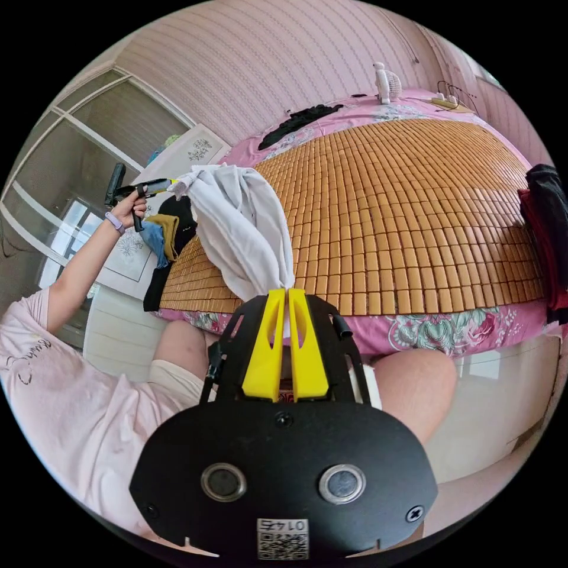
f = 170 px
depth check: the spot at pixel (387, 374) beyond the spot at pixel (424, 222)? Return a boolean.
Answer: false
the depth at the spot at pixel (368, 157)?
Answer: ~40.9 cm
Which is at a greater distance from the camera, the spot at pixel (380, 219) or the spot at pixel (296, 184)?
Answer: the spot at pixel (296, 184)
Distance of the spot at pixel (186, 344) from the lens?
Answer: ~49.0 cm
For this image, determine the depth of the spot at pixel (183, 258).
Answer: ~82.7 cm
